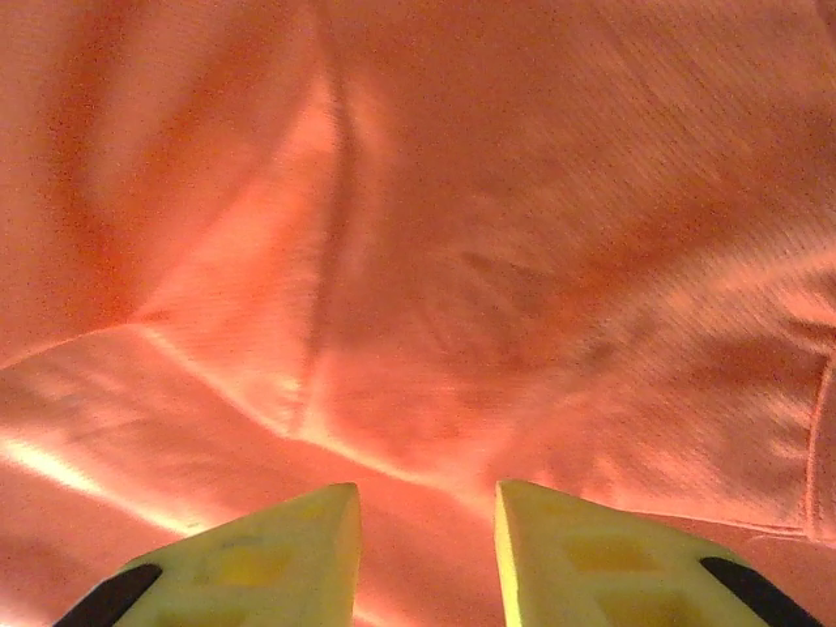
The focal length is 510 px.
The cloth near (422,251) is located 6 centimetres from the end effector's fingertips.
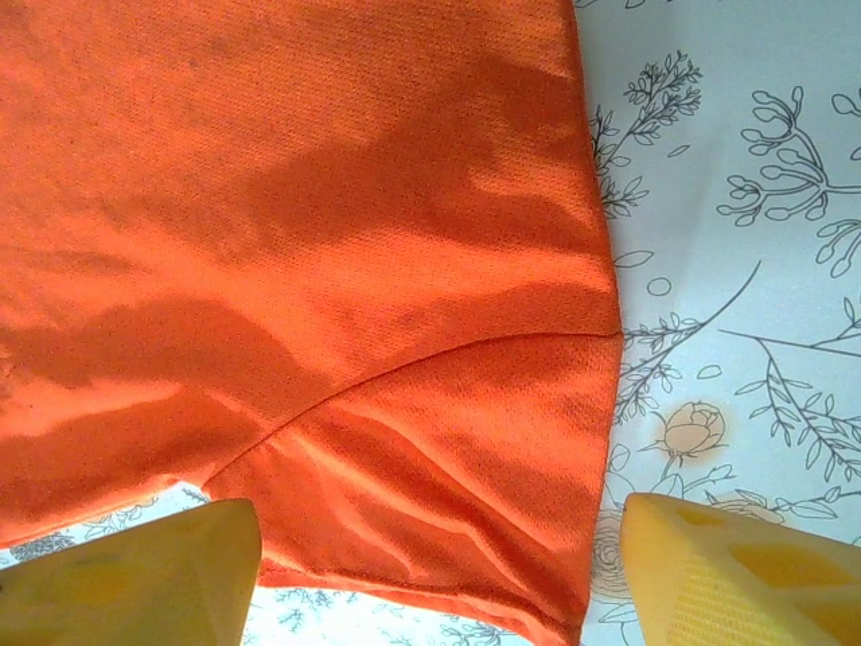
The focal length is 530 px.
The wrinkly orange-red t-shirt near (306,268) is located 12 centimetres from the end effector's fingertips.
